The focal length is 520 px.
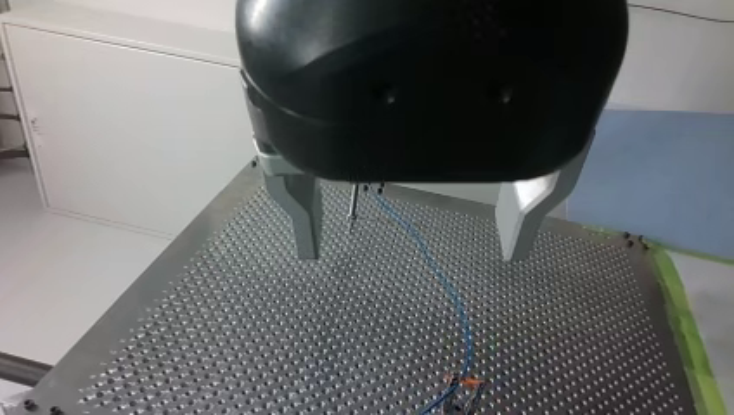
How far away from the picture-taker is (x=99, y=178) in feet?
6.074

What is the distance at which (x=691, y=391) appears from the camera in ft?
2.350

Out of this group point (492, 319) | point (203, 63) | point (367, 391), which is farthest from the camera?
point (203, 63)

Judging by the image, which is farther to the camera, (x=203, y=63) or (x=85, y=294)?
(x=85, y=294)

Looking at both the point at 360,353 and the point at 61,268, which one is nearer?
the point at 360,353

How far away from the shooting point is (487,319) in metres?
0.787

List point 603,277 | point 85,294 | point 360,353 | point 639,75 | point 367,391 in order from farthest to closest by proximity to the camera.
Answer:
point 85,294 → point 639,75 → point 603,277 → point 360,353 → point 367,391

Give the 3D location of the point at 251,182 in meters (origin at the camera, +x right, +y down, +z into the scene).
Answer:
(-0.238, -0.082, 1.035)

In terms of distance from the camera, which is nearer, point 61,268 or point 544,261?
point 544,261

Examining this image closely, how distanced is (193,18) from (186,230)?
3.402 feet

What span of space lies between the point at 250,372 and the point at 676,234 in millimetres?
931

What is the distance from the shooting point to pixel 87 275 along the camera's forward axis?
1744 mm

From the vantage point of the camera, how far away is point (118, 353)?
0.645 m

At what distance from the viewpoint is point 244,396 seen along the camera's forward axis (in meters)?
0.616

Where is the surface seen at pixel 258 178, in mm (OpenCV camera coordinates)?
(-227, -90, 1047)

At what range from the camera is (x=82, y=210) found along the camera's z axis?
1.950 metres

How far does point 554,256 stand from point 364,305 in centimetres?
38.7

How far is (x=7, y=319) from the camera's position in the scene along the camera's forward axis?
1.553 metres

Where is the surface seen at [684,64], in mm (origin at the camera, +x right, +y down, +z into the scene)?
(796, -407, 1347)

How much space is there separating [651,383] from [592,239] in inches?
13.94

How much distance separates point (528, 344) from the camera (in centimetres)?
75.1

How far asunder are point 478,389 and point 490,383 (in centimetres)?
2.2

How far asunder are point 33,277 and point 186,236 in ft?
3.830
